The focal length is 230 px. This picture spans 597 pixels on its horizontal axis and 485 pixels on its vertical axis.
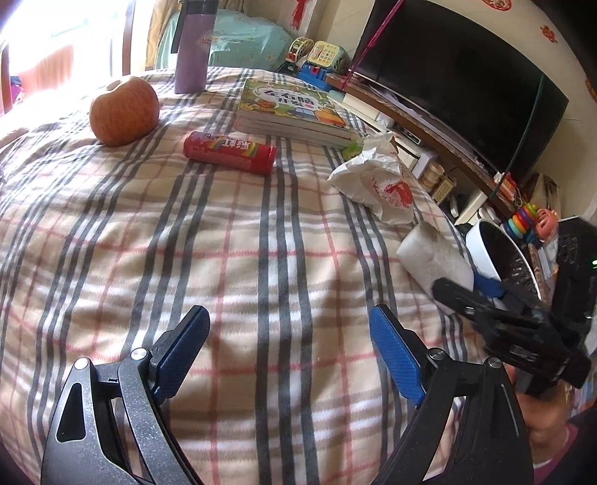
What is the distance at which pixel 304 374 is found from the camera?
11.8cm

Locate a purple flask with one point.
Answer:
(192, 49)

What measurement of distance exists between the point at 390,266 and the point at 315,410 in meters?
0.128

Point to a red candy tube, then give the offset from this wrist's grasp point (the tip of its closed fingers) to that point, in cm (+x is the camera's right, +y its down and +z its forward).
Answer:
(229, 150), offset (-5.3, -12.2, 6.4)

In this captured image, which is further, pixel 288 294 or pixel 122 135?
pixel 122 135

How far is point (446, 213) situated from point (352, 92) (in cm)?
84.3

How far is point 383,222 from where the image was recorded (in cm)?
21.2

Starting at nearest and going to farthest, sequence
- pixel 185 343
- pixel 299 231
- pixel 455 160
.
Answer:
pixel 185 343, pixel 299 231, pixel 455 160

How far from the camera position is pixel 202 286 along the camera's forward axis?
135 mm

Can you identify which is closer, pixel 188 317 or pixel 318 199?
pixel 188 317

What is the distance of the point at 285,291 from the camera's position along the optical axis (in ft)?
0.472

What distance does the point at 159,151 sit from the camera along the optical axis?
202mm

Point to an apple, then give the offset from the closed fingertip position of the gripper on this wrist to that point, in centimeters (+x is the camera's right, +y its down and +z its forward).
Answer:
(123, 111), offset (-18.1, -18.3, 4.3)

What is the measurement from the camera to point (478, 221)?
0.833 ft

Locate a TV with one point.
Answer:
(459, 82)

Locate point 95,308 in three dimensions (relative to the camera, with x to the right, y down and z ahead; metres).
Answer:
(-0.120, 0.039, 0.103)

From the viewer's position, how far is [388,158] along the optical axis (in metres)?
0.176

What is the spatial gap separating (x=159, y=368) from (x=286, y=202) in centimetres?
16.3

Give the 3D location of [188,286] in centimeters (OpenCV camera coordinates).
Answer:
(-6.1, 2.5, 13.3)

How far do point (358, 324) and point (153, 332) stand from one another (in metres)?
0.129

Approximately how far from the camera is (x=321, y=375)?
12.0cm
